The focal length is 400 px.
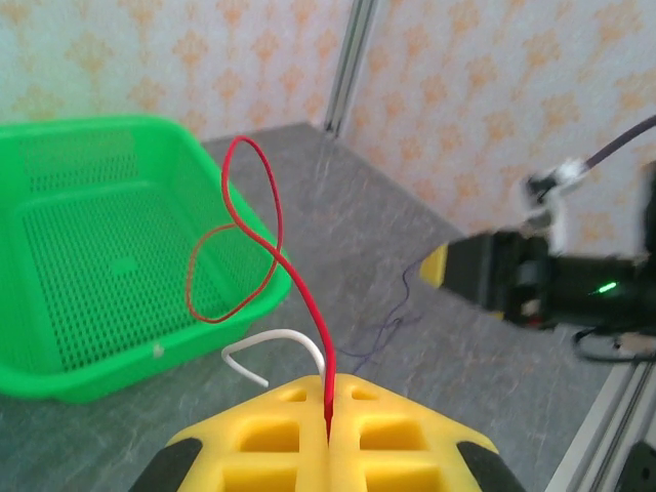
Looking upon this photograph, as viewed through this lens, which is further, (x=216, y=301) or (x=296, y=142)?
(x=296, y=142)

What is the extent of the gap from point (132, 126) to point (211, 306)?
0.281 meters

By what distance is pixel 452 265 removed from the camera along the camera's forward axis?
30.5cm

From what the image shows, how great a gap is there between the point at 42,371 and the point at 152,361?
0.110m

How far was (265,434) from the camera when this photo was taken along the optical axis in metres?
0.073

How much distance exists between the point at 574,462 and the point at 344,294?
312mm

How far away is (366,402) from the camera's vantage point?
0.077 meters

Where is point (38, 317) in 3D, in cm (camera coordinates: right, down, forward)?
(-28.7, 7.1, 40.3)

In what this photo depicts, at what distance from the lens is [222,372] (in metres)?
0.414

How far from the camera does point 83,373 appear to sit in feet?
0.942

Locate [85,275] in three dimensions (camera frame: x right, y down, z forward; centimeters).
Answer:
(-26.9, 3.2, 45.4)

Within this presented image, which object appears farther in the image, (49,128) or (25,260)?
(49,128)

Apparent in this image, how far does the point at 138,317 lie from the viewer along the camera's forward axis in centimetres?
43.1

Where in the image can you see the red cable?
[278,257]

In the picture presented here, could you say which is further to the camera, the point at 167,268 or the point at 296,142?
the point at 296,142

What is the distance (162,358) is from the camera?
1.161 feet

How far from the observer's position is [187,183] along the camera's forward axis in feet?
1.783

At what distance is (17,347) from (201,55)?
48.6 centimetres
